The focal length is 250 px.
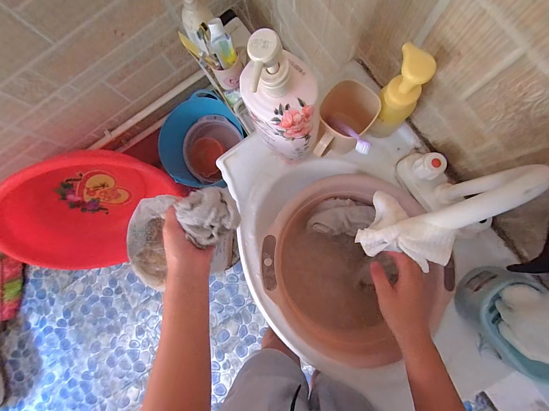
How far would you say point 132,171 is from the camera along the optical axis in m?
1.171

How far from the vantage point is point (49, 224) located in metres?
1.024

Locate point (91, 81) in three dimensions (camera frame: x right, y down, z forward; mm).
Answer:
(-570, -386, 786)

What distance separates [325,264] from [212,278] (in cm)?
87.7

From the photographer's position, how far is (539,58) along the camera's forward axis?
0.793 feet

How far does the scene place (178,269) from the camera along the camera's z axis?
0.332m

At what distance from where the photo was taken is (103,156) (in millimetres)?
1046

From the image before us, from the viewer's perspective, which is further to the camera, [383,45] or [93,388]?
[93,388]

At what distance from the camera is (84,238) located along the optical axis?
1186mm

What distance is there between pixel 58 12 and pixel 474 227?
971mm

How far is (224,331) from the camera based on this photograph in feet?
3.994

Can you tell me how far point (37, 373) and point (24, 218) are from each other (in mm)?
945

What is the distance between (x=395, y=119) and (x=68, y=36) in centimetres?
81.7

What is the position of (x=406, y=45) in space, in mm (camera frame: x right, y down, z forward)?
(164, -198, 313)

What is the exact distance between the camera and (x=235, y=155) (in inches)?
19.89

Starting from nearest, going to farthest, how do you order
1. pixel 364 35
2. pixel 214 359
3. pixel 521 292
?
pixel 521 292 < pixel 364 35 < pixel 214 359

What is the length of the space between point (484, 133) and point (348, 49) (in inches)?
11.68

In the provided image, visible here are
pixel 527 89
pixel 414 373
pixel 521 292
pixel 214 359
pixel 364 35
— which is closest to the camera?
pixel 527 89

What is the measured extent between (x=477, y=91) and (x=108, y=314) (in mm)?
1636

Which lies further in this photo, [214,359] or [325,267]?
[214,359]

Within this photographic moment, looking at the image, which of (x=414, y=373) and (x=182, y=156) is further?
(x=182, y=156)

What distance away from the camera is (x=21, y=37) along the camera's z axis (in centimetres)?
60.2

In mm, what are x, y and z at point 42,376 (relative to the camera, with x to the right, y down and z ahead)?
(-1181, 872, 1288)
